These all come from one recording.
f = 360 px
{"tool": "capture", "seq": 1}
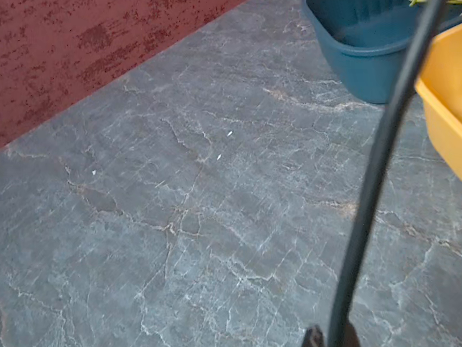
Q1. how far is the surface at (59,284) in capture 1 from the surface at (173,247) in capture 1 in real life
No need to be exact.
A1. roughly 4in

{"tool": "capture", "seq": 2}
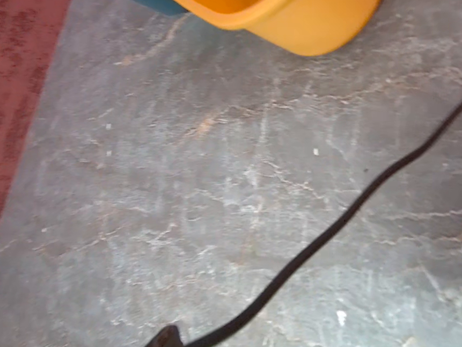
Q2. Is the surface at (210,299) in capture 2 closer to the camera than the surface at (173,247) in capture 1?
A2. yes

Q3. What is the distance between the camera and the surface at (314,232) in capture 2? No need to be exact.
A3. roughly 8in

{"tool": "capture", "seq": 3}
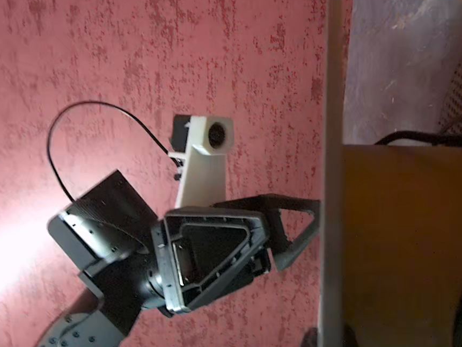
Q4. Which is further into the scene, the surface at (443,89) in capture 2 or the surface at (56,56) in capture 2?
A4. the surface at (56,56) in capture 2

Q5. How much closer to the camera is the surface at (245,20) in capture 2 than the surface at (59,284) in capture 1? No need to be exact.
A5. 7in

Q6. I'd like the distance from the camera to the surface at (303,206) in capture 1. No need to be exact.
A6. roughly 11in

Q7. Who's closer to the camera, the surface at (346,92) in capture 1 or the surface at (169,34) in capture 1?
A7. the surface at (346,92) in capture 1

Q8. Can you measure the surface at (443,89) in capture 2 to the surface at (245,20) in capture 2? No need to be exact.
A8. roughly 4in

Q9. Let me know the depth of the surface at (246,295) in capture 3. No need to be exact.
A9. roughly 30in

